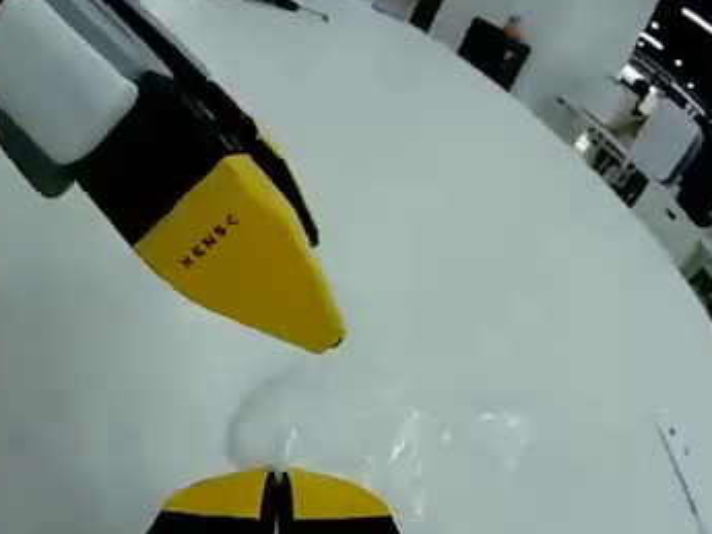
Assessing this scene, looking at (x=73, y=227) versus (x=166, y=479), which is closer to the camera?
(x=166, y=479)

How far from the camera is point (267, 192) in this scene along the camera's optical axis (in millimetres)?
83

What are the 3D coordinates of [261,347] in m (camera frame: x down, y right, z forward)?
(0.045, -0.052, 0.236)

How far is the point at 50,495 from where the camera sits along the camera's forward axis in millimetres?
130

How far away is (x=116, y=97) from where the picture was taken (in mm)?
61

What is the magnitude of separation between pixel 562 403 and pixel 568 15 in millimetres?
2288

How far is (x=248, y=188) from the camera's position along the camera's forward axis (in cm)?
7.6

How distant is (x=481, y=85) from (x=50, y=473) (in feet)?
4.031

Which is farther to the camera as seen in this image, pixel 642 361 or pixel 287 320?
pixel 642 361

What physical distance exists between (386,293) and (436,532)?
0.169 meters

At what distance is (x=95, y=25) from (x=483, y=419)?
290 millimetres

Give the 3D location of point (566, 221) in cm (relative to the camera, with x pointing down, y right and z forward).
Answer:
(-6.6, 33.0, 61.8)

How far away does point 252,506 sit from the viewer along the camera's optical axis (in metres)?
0.085

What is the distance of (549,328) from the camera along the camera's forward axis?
0.384 m

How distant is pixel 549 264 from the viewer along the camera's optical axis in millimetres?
479

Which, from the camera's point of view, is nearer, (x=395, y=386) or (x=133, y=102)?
(x=133, y=102)

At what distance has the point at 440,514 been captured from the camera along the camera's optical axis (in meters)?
0.210

